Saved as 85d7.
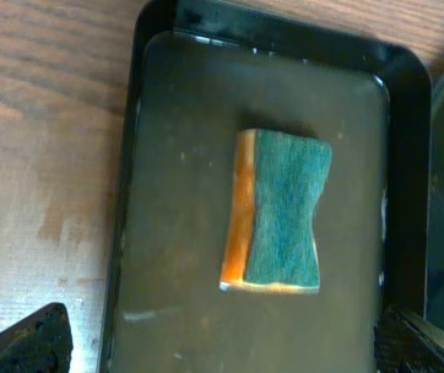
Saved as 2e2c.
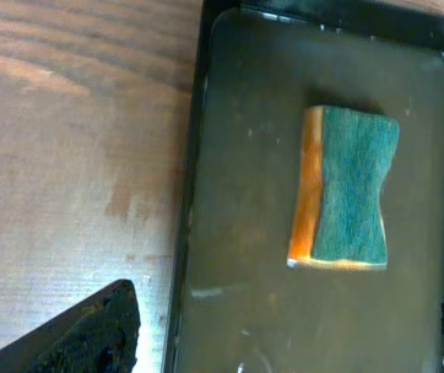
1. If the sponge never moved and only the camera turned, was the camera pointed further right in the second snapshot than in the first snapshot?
No
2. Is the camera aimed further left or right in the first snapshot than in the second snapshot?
Right
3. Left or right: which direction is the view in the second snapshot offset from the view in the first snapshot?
Left
